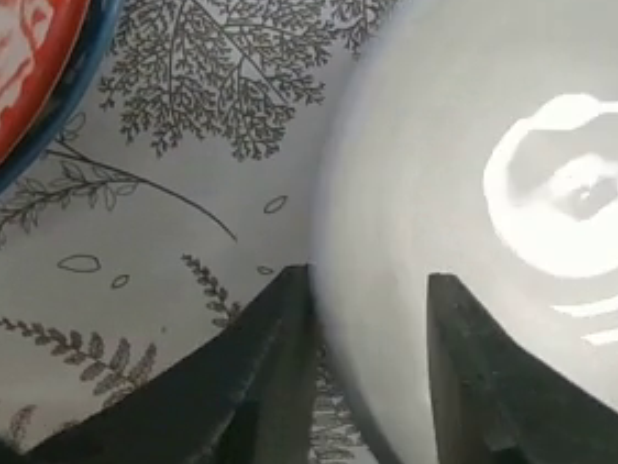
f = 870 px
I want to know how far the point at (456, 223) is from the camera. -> The camera is 17.0 cm from the point at (456, 223).
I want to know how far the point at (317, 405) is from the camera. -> 19.8 cm from the camera.
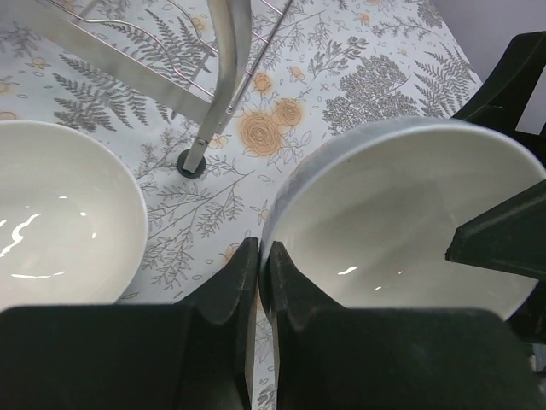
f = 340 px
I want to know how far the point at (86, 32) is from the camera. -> The camera is 19.3 cm from the point at (86, 32).
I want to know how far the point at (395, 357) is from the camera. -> 3.1 cm from the camera.
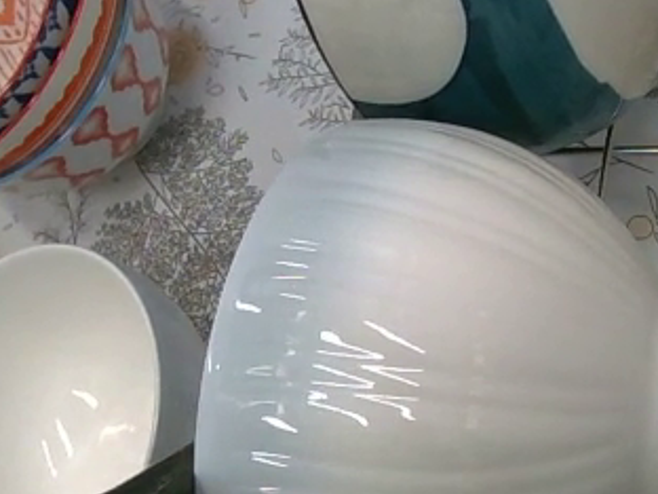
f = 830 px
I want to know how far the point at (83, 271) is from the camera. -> The camera is 28.2 cm from the point at (83, 271).
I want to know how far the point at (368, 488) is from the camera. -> 11.0 cm from the camera.
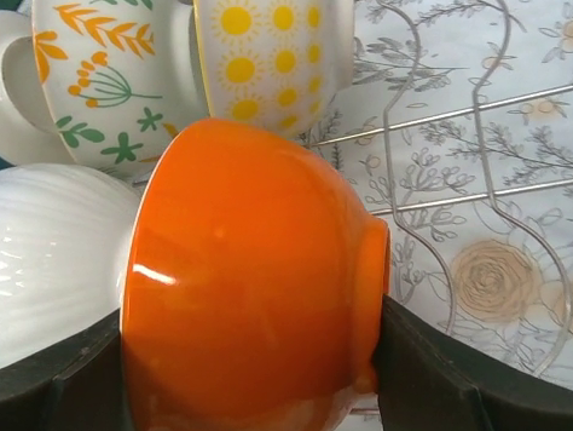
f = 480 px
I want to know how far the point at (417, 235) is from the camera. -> The camera is 24.5 cm from the point at (417, 235).
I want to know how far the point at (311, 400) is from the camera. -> 11.5 cm from the camera.
